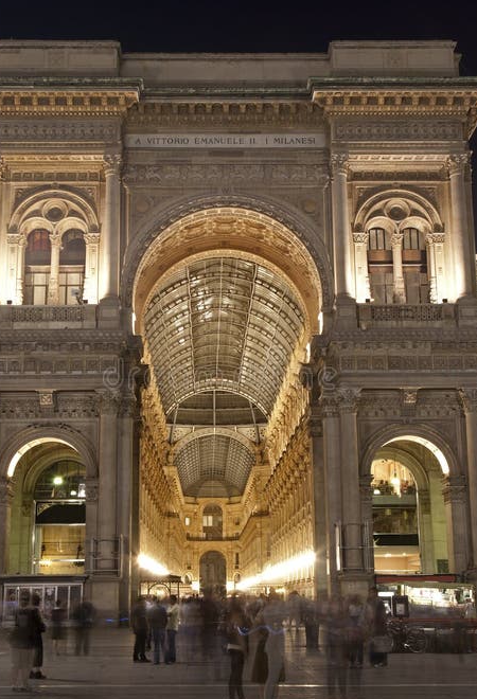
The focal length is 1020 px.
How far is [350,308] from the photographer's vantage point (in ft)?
151

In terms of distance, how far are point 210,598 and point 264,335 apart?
4585 centimetres

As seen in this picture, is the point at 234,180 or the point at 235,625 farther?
the point at 234,180

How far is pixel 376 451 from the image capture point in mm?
45143

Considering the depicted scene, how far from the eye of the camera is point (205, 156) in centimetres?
4889

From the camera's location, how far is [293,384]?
221ft

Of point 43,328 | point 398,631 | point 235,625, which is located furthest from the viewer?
point 43,328

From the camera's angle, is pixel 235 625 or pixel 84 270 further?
pixel 84 270

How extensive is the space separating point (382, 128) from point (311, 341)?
416 inches

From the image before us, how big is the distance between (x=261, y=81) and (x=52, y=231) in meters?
12.4

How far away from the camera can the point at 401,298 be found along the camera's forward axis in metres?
47.4

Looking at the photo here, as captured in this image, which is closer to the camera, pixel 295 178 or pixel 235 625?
pixel 235 625

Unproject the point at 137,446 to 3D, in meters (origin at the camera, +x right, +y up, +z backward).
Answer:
(-4.93, -4.73, -49.71)

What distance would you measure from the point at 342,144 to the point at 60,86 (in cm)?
1330

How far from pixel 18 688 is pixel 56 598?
23.0 metres

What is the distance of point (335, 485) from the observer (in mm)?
44157

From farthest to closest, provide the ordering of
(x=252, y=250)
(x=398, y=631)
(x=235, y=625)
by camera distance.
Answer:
(x=252, y=250) → (x=398, y=631) → (x=235, y=625)

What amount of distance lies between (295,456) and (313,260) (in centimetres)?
1853

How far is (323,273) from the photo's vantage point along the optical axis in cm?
4759

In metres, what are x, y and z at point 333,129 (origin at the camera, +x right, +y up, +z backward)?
(4.44, 10.29, -48.09)

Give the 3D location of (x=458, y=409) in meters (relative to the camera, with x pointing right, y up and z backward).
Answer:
(9.80, -2.67, -45.66)

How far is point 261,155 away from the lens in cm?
4893

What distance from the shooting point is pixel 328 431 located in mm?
44847
